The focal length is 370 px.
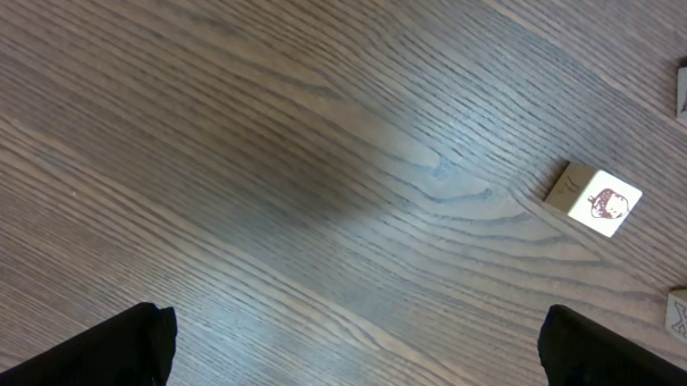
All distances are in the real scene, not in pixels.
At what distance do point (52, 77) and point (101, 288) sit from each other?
143 millimetres

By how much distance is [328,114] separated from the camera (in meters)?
0.228

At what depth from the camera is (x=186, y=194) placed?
0.788 feet

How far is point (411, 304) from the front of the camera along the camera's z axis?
10.08 inches

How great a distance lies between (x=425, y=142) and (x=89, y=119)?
0.212m

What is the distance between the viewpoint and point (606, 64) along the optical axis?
220mm

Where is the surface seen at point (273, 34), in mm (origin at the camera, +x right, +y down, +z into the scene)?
(-42, -94, 218)

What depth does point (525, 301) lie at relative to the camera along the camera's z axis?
10.05 inches

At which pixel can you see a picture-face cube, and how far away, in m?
(593, 201), 0.207 m

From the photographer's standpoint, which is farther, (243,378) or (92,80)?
(243,378)

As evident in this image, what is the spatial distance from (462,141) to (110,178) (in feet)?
0.746

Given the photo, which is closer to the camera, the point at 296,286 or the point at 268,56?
the point at 268,56

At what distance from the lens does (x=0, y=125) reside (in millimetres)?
232

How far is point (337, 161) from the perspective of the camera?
9.22 inches

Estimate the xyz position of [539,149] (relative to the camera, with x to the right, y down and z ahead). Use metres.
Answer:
(0.124, -0.027, 0.231)

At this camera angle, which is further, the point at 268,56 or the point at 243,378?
the point at 243,378

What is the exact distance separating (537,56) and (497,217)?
101 millimetres

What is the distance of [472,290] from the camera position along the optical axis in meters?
0.253
